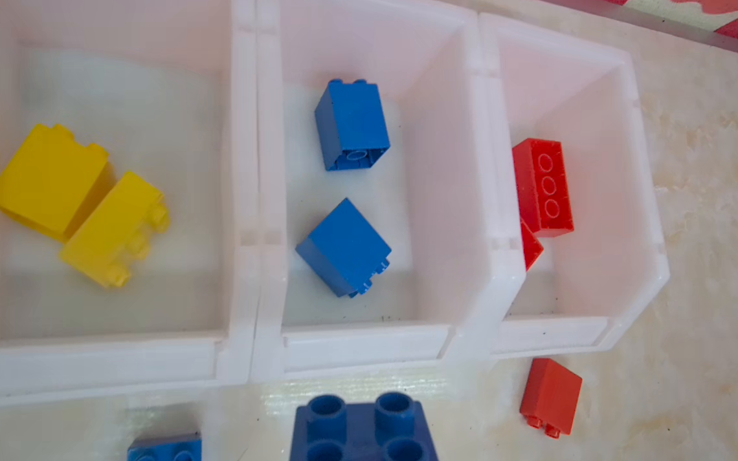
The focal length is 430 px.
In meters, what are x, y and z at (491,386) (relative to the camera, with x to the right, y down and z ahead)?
(0.083, 0.100, 0.290)

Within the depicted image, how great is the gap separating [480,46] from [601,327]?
181 millimetres

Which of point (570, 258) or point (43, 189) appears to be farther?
point (570, 258)

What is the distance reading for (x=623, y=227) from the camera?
281 millimetres

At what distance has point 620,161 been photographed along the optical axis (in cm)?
28.5

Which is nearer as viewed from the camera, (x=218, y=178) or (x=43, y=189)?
(x=43, y=189)

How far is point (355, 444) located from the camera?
0.087m

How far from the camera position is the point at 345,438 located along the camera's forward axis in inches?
3.55

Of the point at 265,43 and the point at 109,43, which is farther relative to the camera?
the point at 109,43

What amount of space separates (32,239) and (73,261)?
44mm

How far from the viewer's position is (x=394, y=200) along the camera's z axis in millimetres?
291

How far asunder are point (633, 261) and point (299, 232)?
0.209 meters

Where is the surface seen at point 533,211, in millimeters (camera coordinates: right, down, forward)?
(115, -12, 306)

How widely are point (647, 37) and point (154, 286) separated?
49.0cm

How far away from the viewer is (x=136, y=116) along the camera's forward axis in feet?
0.801

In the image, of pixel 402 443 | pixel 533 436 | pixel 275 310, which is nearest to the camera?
pixel 402 443

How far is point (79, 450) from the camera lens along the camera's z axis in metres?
0.199

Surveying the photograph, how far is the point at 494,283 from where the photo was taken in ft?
0.706

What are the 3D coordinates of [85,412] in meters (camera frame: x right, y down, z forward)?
(-0.137, 0.083, 0.204)

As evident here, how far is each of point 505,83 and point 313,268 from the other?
0.571ft

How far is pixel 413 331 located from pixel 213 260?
0.115 metres

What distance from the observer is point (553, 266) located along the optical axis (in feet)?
1.084

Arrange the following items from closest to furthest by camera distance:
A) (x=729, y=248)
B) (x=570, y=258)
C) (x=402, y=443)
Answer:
(x=402, y=443) < (x=570, y=258) < (x=729, y=248)
